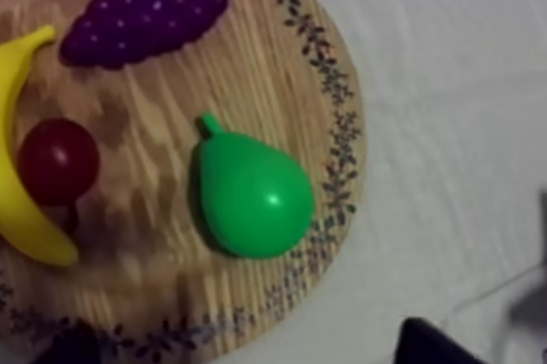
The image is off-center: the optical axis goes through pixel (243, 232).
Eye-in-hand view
Input: Where is the grapes located with respect to the camera? Answer as x, y, z in mm, with axes x right, y down, z forward.
Output: (-64, -139, 297)
Input: In mm, what is the displacement from the camera's optical center to the pear? Use the axes x right, y down, z forward.
Output: (6, -21, 291)
